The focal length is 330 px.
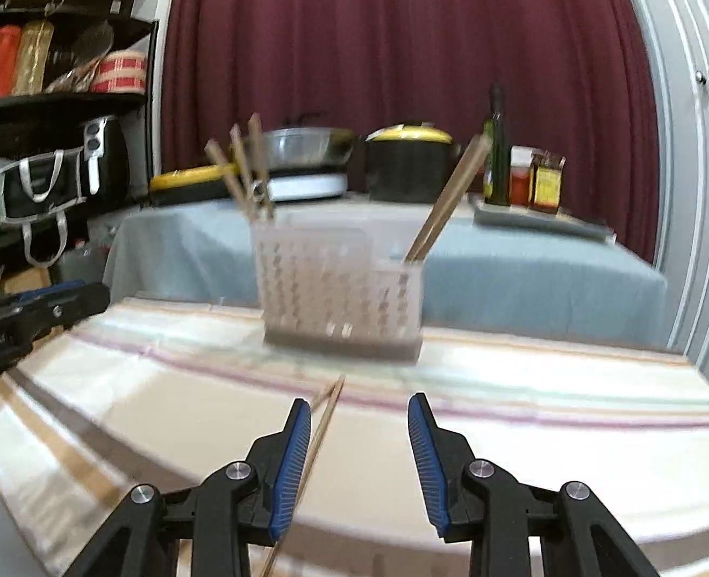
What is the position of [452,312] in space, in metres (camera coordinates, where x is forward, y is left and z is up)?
(0.529, -0.162, -0.039)

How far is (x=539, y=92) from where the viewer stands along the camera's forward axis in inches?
30.54

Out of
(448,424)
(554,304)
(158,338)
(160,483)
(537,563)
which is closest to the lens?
(537,563)

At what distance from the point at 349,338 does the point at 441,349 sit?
0.109m

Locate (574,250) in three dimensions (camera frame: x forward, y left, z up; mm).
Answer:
(475, -378, 76)

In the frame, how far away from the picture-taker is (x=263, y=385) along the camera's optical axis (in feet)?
1.005

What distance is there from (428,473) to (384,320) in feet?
0.829

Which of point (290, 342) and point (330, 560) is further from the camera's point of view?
point (290, 342)

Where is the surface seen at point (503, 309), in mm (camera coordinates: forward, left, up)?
(505, -247, -31)

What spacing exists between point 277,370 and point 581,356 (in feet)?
1.190

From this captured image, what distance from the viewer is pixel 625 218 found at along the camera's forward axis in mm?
677

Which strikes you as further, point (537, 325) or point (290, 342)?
point (537, 325)

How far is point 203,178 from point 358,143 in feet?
1.345

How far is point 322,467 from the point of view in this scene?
0.682 feet

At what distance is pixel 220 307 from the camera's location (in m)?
0.511

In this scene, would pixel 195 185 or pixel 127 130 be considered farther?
pixel 127 130

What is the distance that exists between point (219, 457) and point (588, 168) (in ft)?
3.737

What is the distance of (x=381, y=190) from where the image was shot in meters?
0.706

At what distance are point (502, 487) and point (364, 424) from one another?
20.0cm

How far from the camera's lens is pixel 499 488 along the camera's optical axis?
6.4cm

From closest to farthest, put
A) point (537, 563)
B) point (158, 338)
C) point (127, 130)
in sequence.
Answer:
point (537, 563) < point (158, 338) < point (127, 130)

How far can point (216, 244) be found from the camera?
64.9cm

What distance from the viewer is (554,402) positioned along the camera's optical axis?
0.256 meters
